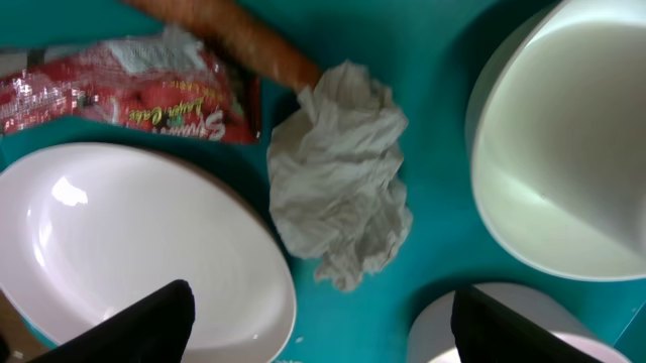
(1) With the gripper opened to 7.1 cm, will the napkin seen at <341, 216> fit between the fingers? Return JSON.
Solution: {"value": true}
